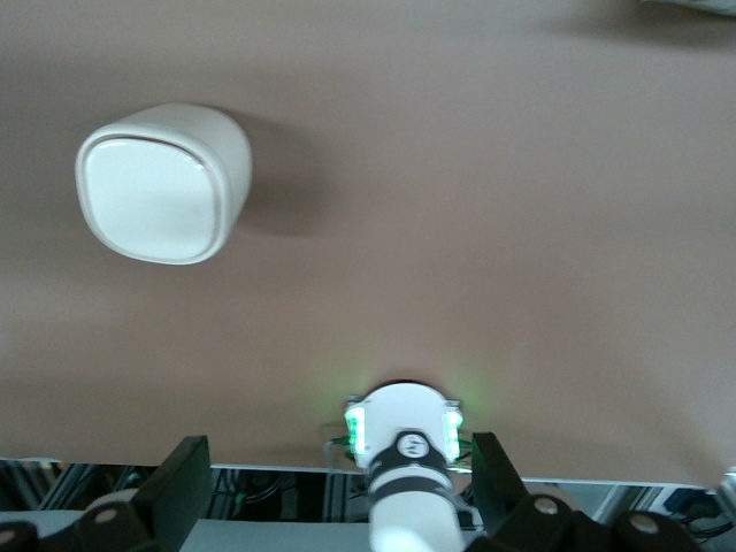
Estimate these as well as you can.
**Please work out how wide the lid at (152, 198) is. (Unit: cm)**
13.1cm.

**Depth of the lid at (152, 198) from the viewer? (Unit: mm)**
398mm.

